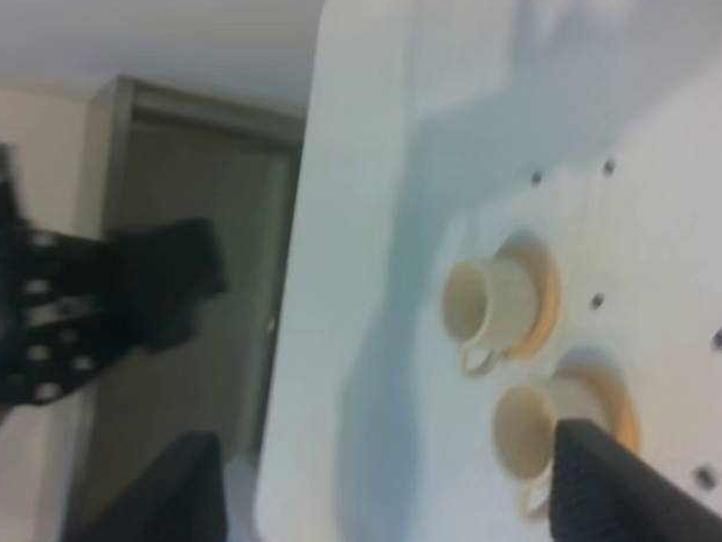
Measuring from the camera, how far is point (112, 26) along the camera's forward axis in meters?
1.337

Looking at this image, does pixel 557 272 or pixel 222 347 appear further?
pixel 222 347

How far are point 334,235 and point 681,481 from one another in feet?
1.469

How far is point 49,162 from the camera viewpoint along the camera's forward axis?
189.3 centimetres

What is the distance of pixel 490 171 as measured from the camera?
19.32 inches

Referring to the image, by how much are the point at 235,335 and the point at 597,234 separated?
5.744 feet

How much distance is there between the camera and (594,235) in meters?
0.398

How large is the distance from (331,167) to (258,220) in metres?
1.325

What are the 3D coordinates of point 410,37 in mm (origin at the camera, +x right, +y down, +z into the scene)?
(43, -204, 622)

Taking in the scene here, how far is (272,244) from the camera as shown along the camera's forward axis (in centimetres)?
207.8

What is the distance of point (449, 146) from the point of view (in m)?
0.543

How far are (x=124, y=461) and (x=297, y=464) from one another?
1408mm

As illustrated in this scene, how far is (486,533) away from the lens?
0.453 meters

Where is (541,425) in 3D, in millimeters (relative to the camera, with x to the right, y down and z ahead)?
(103, 88, 403)

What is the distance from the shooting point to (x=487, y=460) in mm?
460

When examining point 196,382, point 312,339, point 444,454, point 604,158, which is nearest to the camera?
point 604,158

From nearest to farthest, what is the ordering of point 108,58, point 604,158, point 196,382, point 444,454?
point 604,158 < point 444,454 < point 108,58 < point 196,382

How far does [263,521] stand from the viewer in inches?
31.62

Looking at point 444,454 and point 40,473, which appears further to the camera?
point 40,473

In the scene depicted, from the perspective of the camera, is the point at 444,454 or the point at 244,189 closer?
the point at 444,454

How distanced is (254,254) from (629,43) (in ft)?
5.679

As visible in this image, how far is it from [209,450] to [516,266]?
1.134 ft

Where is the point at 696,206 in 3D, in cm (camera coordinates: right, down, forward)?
(16.1, -3.1, 34.2)
